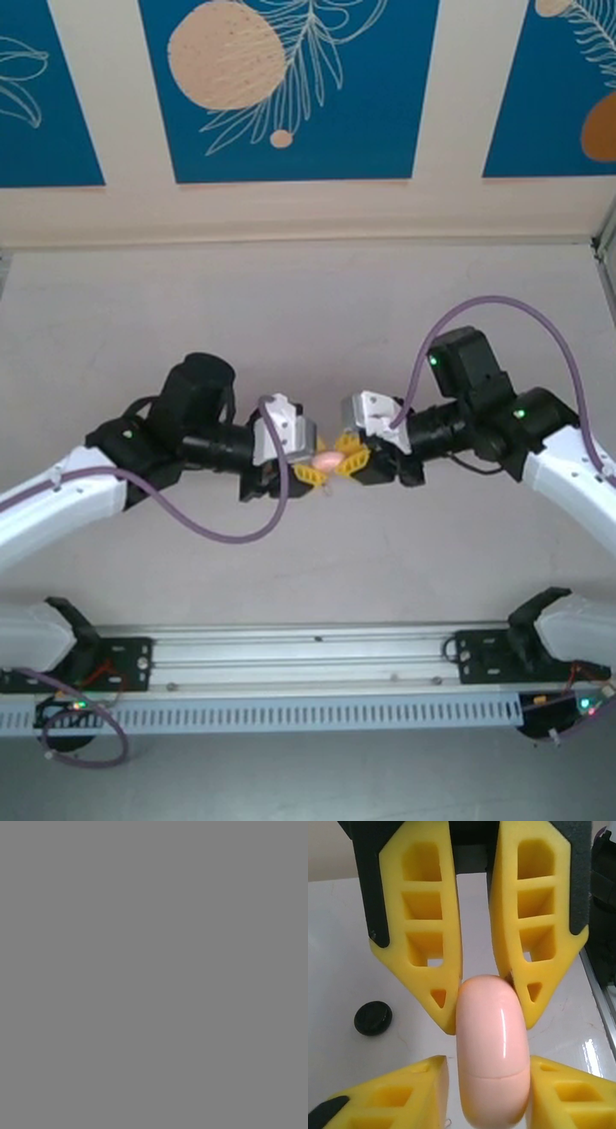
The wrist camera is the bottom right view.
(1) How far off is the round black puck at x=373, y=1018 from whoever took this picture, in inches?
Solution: Roughly 13.4 in
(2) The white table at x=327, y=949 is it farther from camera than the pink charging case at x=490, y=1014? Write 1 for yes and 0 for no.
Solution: 1
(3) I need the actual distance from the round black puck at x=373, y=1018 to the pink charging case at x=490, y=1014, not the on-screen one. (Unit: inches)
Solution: Roughly 11.8 in
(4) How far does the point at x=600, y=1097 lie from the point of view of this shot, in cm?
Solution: Roughly 5.9 cm
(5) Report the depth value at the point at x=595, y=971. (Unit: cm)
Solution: Roughly 35.2 cm
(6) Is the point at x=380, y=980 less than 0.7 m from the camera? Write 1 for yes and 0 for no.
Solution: 1
